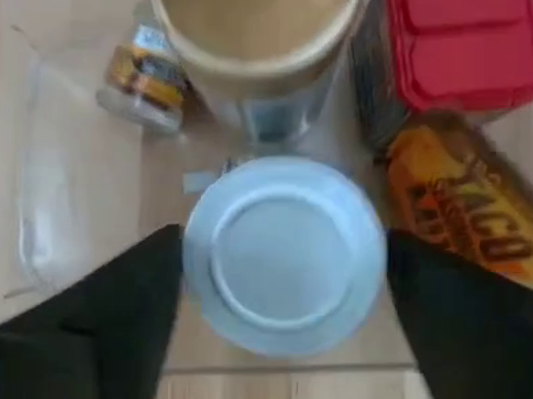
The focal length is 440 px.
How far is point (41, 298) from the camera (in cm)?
23.0
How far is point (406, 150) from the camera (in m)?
0.166
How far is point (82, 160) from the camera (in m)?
0.239
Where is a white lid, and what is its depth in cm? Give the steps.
Pixel: (286, 256)
Edge pixels: (284, 157), (284, 354)
Size in pixels = 354 - 157 = 197 px
Physical size: about 4.4 cm
Distance = focal length * physical size / size in pixels = 440 * 4.4 / 197 = 9.8 cm
